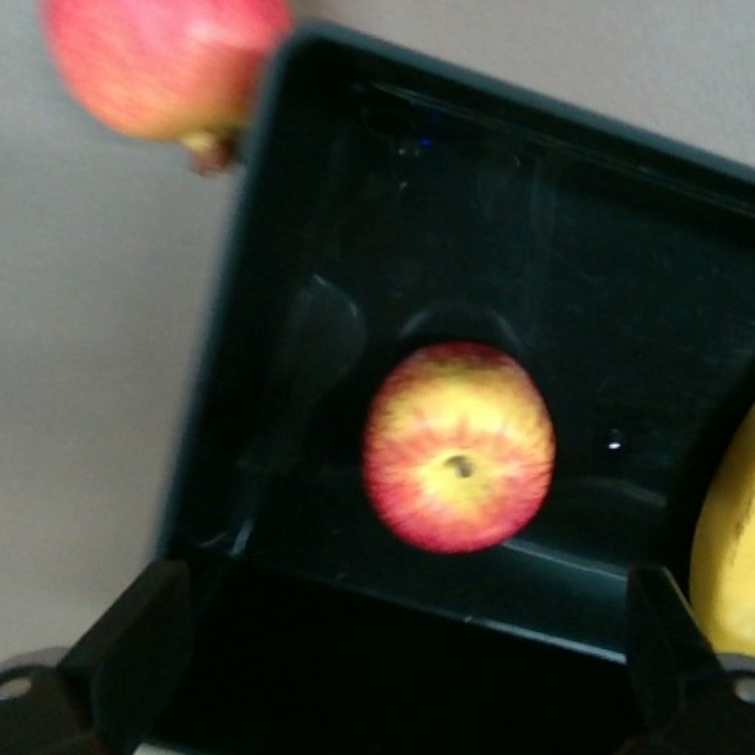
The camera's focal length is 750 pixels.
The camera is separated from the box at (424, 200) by 298 millimetres.
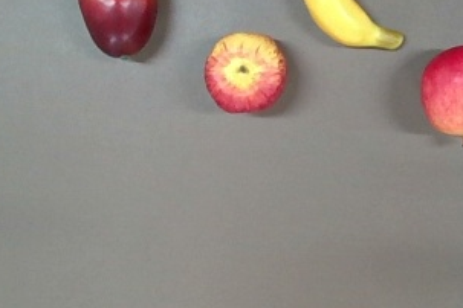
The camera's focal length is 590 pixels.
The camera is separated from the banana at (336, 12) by 509 millimetres.
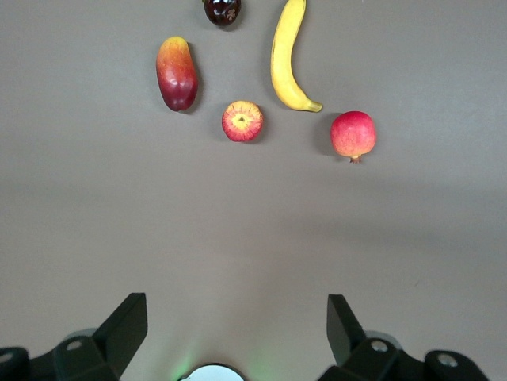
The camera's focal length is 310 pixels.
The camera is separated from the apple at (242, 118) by 508 millimetres.
